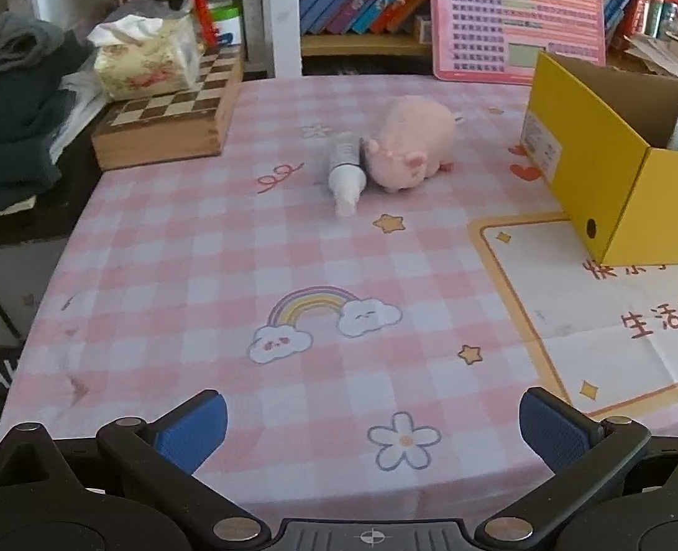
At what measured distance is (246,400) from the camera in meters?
0.273

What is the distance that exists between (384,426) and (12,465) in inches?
8.47

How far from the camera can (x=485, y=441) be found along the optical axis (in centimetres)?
24.8

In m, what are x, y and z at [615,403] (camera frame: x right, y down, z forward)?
(0.182, 0.085, 0.260)

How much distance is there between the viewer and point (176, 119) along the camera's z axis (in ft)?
1.488

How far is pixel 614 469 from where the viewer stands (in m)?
0.068

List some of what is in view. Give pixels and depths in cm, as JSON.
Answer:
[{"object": "pink chart board", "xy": [516, 17], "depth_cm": 61.8}, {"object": "tissue pack", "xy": [146, 56], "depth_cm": 45.9}, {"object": "wooden chessboard box", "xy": [168, 119], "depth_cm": 45.4}, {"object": "white tube", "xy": [346, 172], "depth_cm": 39.8}, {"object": "pink plush pig", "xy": [414, 143], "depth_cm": 38.9}, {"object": "open yellow cardboard box", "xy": [654, 169], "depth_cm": 28.0}]

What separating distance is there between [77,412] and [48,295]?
0.129 metres

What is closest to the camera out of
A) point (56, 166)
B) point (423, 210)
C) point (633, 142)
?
point (633, 142)

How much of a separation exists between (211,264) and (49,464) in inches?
11.67

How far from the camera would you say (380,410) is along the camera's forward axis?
26.7 cm

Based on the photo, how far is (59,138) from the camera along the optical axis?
0.459 m

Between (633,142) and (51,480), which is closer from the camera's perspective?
(51,480)

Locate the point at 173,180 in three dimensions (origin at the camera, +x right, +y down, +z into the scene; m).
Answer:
(-0.173, -0.098, 0.453)

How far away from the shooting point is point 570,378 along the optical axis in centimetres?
27.6

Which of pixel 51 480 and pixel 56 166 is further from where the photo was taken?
pixel 56 166

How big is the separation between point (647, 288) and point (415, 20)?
56.6 centimetres

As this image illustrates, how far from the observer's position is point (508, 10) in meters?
0.614
